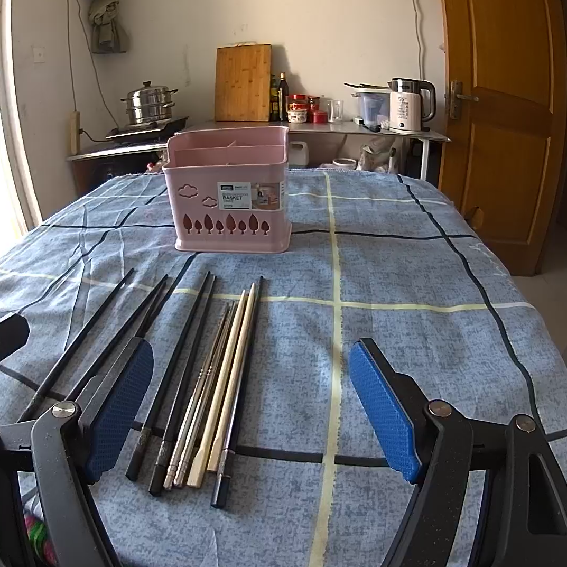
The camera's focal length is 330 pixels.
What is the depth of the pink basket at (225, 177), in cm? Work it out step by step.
Real size: about 14.1 cm
Edge pixels: (168, 192), (286, 188)
Apparent size = sqrt((286 - 168)^2 + (192 - 188)^2) = 118 px
Distance = focal length * real size / apparent size = 330 * 14.1 / 118 = 39.4 cm
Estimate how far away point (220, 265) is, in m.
0.370
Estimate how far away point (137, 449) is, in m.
0.176
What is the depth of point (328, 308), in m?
0.287
